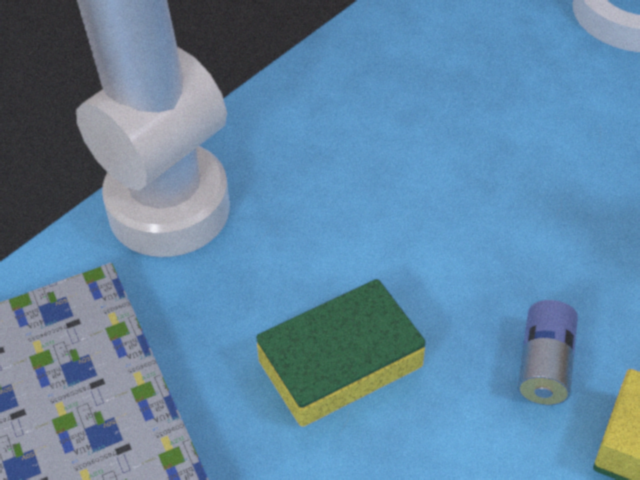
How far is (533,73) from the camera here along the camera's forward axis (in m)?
0.90

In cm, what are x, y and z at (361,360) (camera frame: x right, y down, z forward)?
(2.6, 7.6, 69.3)

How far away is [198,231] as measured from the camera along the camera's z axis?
2.535 ft

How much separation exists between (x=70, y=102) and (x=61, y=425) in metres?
1.41

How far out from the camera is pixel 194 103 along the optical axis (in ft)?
2.35

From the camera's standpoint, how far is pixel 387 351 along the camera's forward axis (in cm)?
69.7

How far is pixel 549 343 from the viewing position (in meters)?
0.69

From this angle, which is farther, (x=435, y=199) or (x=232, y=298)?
(x=435, y=199)

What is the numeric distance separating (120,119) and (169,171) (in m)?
0.06

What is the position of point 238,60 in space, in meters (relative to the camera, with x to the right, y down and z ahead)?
(-0.154, -0.339, 2.064)

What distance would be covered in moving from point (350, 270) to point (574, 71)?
0.28m

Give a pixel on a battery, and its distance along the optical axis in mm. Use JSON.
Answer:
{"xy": [548, 353], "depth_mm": 690}

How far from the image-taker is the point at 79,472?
0.65 metres

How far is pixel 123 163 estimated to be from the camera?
0.72 metres

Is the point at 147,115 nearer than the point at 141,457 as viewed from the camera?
No

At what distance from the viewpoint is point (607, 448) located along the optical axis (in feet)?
2.13

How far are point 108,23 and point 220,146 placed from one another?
0.22 meters

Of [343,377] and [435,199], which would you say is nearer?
[343,377]
